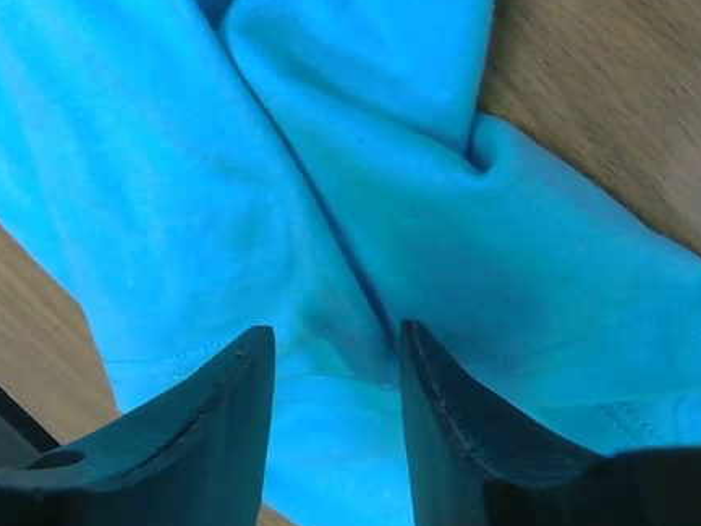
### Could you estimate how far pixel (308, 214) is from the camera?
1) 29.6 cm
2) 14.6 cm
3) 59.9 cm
2

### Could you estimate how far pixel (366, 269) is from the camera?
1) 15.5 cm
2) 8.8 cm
1

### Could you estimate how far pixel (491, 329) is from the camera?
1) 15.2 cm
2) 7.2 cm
1

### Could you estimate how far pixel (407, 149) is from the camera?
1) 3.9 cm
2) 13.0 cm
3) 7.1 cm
2

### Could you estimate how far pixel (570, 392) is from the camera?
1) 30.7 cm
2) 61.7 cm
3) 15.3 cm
3

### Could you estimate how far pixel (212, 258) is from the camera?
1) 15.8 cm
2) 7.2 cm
1

